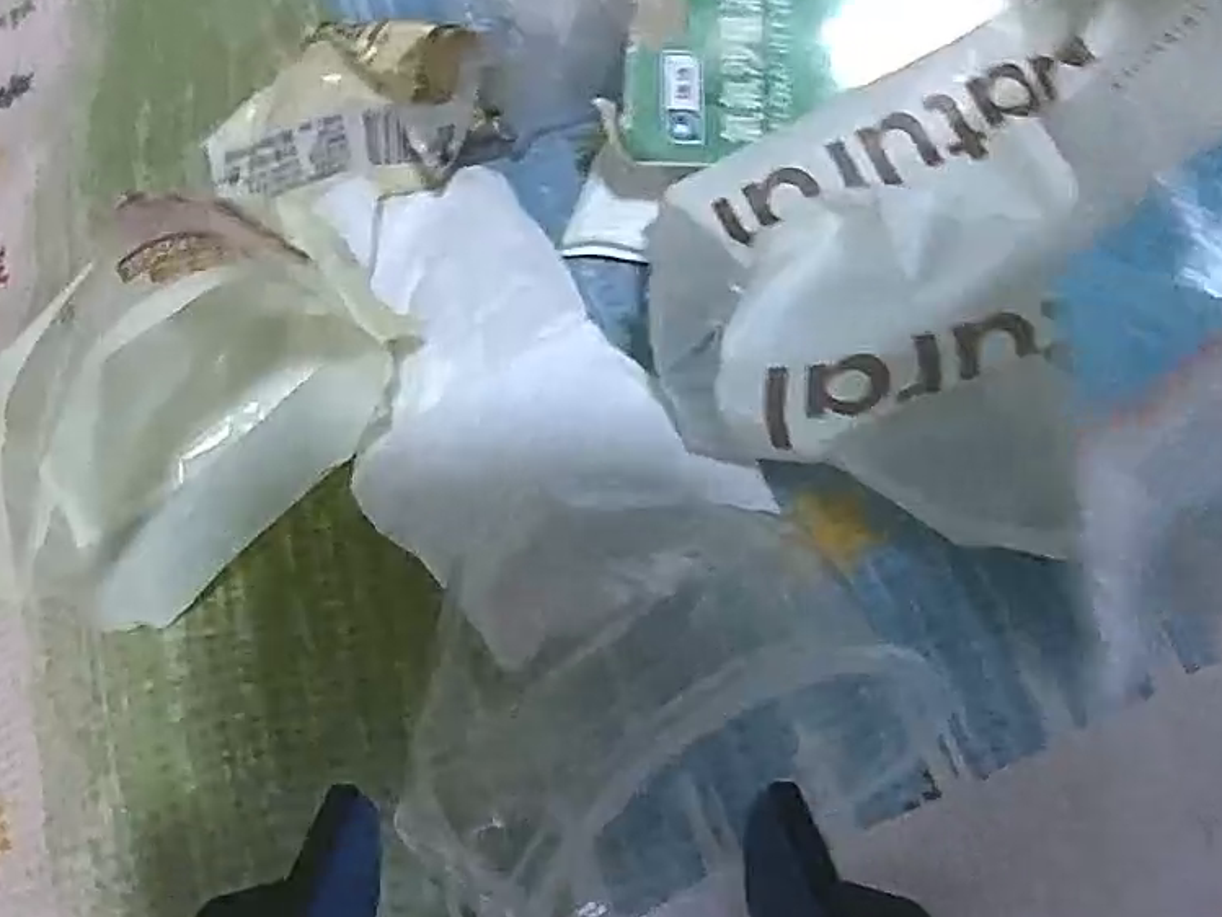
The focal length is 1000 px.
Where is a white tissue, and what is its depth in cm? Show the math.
Position in the image: (498, 359)
Opposite edges: (364, 511), (588, 317)
Size in pixels = √((588 − 364)² + (511 − 317)²) = 296 px
Actual size ≈ 5.5 cm
Depth = focal length × actual size ÷ size in pixels = 1000 × 5.5 ÷ 296 = 18.6 cm
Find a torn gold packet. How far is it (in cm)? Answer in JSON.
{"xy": [367, 106], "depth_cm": 20.7}
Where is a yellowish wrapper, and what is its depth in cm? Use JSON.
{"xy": [188, 441], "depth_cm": 18.5}
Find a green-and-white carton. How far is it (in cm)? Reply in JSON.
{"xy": [808, 0], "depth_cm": 17.3}
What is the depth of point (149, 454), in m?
0.184
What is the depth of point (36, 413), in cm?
17.7
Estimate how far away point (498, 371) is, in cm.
18.3
